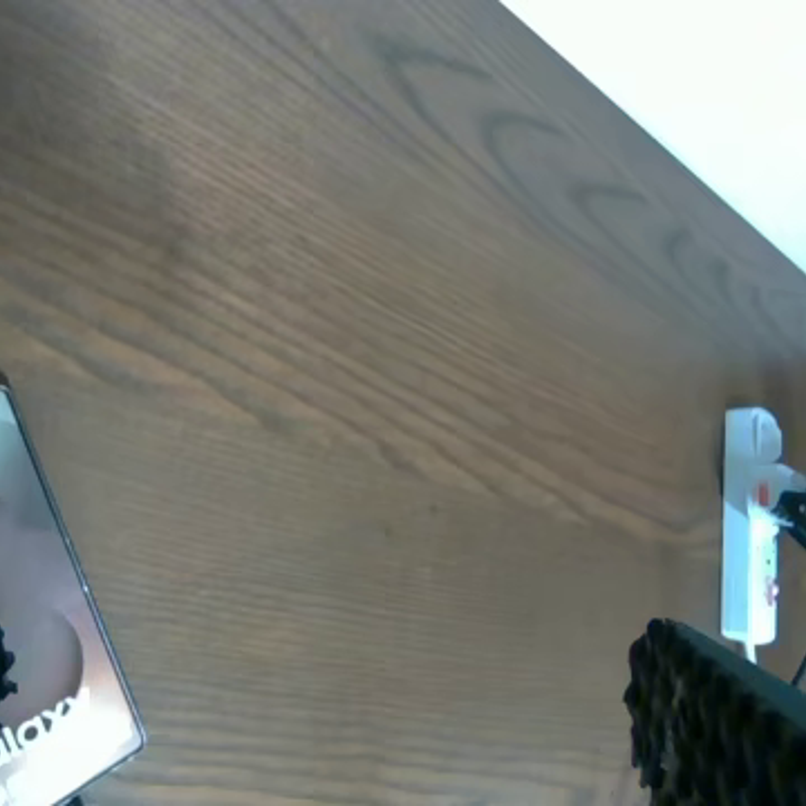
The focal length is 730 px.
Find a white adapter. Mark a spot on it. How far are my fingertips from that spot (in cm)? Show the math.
Where the fingertips would meet: at (311, 661), depth: about 9.5 cm
White adapter: at (757, 480), depth: about 63.8 cm
Forward = object depth - fingertip depth = 63.8 - 9.5 = 54.3 cm
Right of the fingertips: about 38.9 cm
Down from the fingertips: about 3.4 cm
Total distance = sqrt(forward^2 + right^2 + down^2) = sqrt(54.3^2 + 38.9^2 + 3.4^2) = 66.9 cm
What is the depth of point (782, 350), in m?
0.777
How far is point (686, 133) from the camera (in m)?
0.633
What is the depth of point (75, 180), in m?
0.322
